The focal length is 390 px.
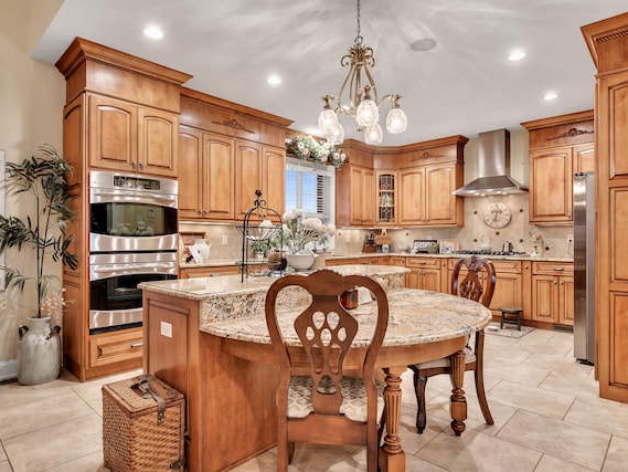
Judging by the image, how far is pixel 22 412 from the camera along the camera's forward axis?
8.62ft

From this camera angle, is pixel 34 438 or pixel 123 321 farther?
pixel 123 321

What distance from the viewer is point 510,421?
2.56 m

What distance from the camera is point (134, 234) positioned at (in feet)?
11.3

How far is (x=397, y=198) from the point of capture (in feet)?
22.3

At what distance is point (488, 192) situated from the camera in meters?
5.75

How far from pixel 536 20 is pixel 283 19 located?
186cm

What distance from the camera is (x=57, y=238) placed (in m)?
3.49

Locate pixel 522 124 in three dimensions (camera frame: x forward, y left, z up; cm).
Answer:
(545, -292, 156)

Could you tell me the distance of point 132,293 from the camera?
345cm

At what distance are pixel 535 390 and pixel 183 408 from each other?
2711 millimetres

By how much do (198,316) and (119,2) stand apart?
7.35 feet

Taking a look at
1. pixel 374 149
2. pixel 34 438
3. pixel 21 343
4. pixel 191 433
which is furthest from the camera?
pixel 374 149

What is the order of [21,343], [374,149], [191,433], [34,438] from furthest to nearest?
1. [374,149]
2. [21,343]
3. [34,438]
4. [191,433]

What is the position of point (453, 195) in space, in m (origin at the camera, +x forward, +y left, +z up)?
(6.20, -2.22, 0.65)

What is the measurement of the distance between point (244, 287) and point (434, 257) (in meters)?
4.47

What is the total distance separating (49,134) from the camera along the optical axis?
349 centimetres

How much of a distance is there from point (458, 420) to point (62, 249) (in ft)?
10.9

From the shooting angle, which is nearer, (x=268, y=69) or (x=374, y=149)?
(x=268, y=69)

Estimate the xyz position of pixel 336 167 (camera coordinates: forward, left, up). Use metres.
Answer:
(6.28, -0.36, 1.11)

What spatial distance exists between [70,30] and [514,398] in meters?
4.42

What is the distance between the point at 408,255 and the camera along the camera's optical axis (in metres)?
6.28
